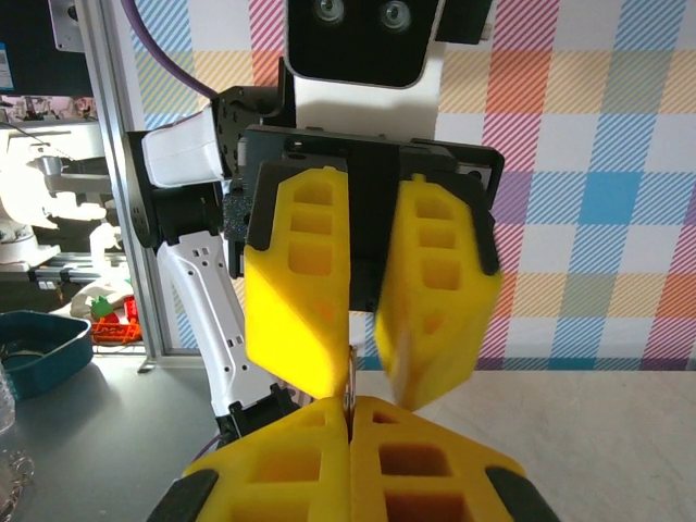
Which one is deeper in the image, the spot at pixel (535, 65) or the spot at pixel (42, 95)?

the spot at pixel (42, 95)

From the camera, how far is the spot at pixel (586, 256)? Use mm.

730 mm

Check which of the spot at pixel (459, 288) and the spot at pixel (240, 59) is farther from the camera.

the spot at pixel (240, 59)

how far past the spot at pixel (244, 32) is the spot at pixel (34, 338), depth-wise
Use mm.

187 mm

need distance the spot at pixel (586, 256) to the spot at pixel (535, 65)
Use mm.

328 mm

